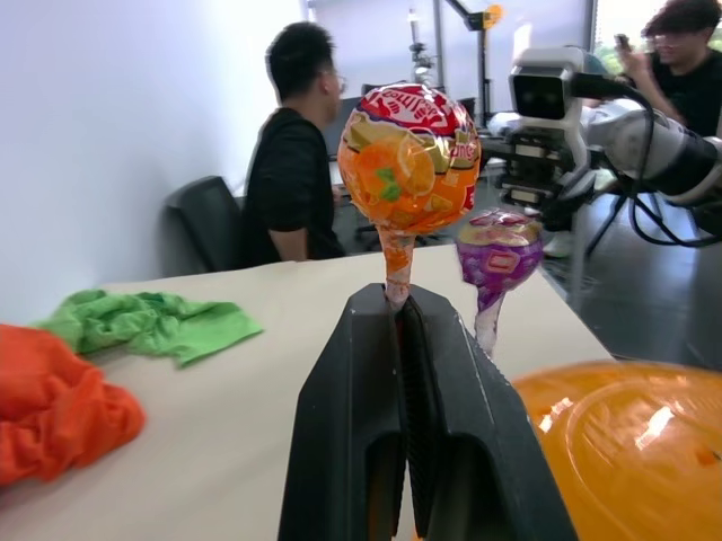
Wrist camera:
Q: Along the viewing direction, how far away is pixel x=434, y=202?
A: 8.5 cm
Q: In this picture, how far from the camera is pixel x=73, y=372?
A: 51.4 cm
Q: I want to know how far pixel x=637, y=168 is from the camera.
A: 36.9 cm
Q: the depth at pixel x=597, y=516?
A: 9.9 cm
